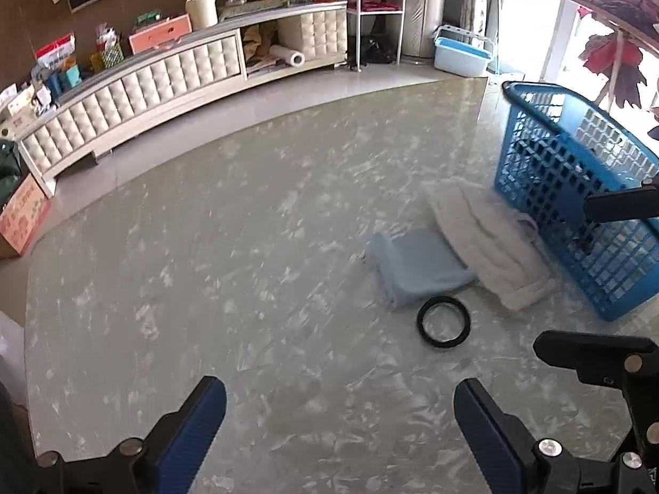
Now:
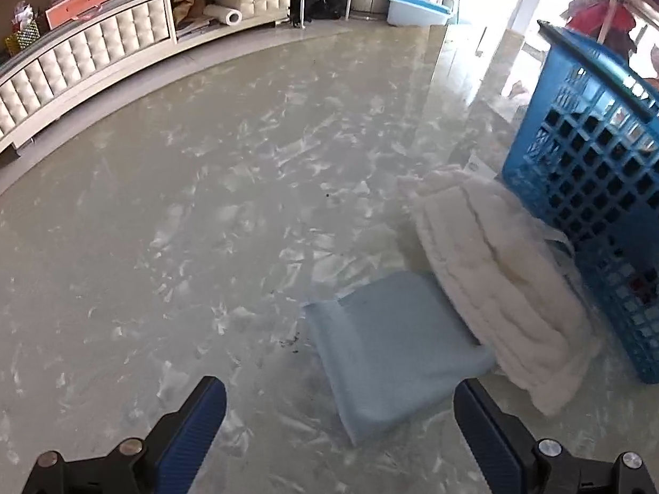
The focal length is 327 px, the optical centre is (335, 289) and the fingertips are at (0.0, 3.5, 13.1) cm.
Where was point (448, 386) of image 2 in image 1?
[447, 284]
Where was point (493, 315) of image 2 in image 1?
[475, 252]
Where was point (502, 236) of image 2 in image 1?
[482, 213]
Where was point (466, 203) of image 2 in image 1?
[462, 196]
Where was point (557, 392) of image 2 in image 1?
[519, 299]
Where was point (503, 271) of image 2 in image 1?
[482, 230]
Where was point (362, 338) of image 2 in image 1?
[400, 257]
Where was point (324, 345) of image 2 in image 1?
[382, 256]
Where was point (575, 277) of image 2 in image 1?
[539, 242]
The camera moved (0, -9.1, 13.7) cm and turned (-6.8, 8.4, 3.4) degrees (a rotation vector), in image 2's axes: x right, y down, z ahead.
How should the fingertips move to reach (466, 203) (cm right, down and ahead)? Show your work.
In image 1: (462, 196)
Lens distortion: too large to triangulate
Depth ≈ 18.3 cm
Right of the camera ≈ 8.0 cm
Down from the camera ≈ -5.2 cm
Offset = (right, down, depth) - fingertips = (8.0, -5.2, 18.3) - (0.0, 3.5, 13.1) = (8.0, -8.7, 5.2) cm
Between the fingers? no
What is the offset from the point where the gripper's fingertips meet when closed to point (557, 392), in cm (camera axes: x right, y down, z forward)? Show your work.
In image 1: (519, 299)
Lens distortion: too large to triangulate
Depth ≈ 14.9 cm
Right of the camera ≈ 12.8 cm
Down from the camera ≈ 5.9 cm
Offset = (right, down, depth) - fingertips = (12.8, 5.9, 14.9) - (0.0, 3.5, 13.1) = (12.8, 2.4, 1.8) cm
Between the fingers? no
